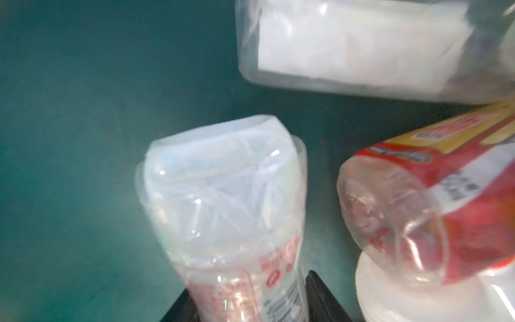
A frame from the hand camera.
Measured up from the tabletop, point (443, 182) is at 51 mm.
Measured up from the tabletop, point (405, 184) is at 46 mm.
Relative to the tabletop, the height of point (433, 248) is 57 mm.
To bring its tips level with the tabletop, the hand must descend 30 mm.
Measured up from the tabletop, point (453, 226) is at 58 mm.
